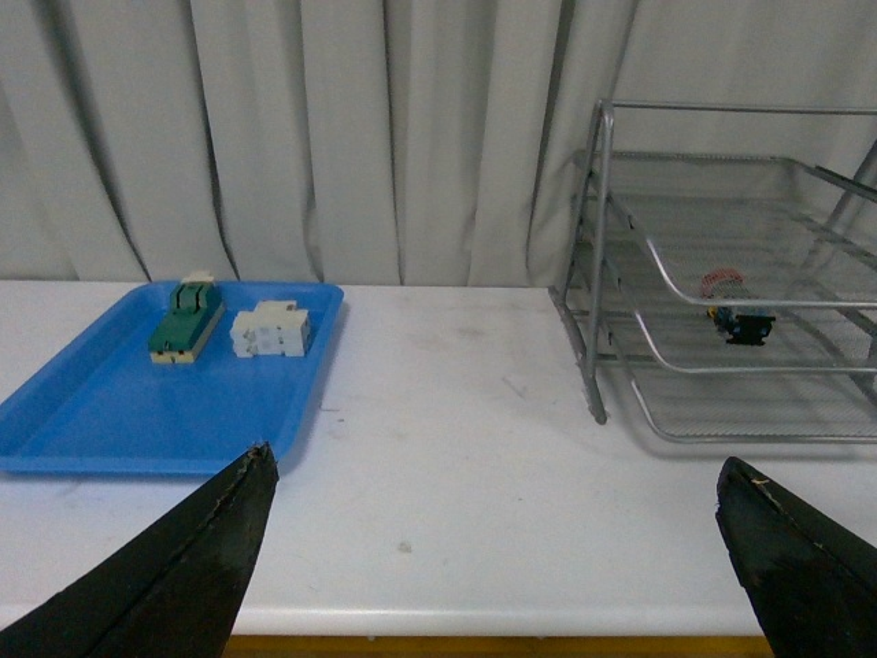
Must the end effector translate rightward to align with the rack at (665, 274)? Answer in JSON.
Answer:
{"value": true}
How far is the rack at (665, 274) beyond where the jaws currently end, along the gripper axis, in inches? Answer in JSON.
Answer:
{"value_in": 10.9}
